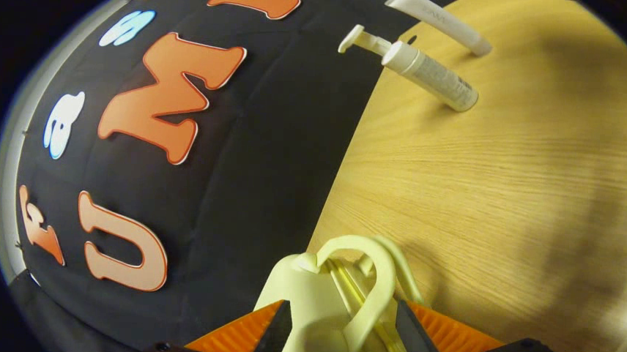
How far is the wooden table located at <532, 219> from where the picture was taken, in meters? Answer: About 0.124 meters.
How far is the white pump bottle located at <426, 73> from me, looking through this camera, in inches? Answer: About 9.1 inches.
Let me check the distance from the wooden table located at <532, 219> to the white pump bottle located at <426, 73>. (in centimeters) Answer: About 21.2 centimeters.
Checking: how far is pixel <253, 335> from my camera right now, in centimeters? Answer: About 8.6 centimeters.
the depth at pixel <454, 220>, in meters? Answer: About 0.211 meters.
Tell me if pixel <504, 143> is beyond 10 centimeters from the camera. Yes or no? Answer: Yes.
